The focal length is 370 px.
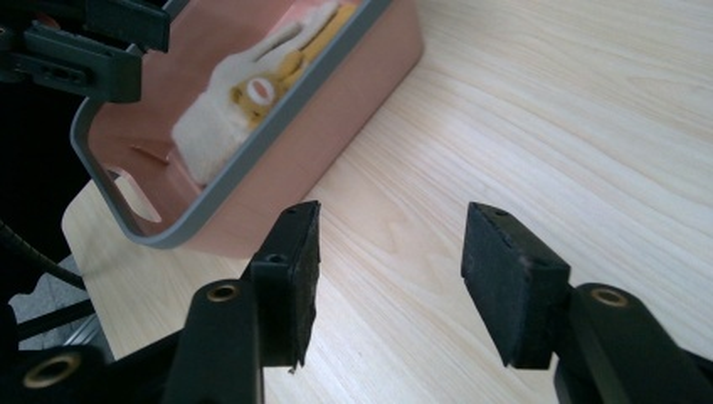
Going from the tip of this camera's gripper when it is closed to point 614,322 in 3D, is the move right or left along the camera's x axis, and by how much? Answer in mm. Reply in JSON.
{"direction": "right", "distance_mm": 34}

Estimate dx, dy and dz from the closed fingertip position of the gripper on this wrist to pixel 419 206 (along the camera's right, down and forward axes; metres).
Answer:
(0.036, -0.003, 0.148)

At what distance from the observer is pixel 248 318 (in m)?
0.062

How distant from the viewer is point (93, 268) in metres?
0.377

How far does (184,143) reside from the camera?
12.39 inches

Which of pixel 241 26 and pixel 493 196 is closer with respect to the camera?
pixel 493 196

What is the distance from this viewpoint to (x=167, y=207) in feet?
1.044

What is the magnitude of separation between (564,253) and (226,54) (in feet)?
1.158

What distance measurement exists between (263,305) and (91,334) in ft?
4.765

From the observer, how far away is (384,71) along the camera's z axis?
0.276 metres

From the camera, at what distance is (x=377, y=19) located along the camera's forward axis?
0.756 feet

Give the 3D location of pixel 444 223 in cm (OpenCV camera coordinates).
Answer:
(6.0, 1.4, 24.9)

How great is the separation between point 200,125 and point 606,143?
0.996 ft

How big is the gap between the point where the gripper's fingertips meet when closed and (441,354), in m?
0.146

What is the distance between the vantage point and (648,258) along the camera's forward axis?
198 mm

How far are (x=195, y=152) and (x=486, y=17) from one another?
0.863ft

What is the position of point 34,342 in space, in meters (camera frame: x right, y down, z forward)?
(-1.042, 0.456, 1.178)

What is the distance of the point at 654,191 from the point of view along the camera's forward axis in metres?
0.208

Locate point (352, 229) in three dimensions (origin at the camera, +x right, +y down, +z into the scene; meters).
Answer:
(-0.003, 0.021, 0.275)

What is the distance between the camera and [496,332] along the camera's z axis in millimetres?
83

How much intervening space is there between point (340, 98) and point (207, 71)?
0.632 feet

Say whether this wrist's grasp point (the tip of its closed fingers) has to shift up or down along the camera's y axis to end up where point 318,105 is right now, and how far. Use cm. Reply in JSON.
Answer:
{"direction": "up", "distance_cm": 7.0}

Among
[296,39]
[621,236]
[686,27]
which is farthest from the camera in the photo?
[296,39]

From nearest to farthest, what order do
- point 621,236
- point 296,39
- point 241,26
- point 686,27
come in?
1. point 621,236
2. point 686,27
3. point 296,39
4. point 241,26

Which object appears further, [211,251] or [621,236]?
[211,251]

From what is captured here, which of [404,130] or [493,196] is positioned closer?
[493,196]

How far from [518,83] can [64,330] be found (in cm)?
155.2
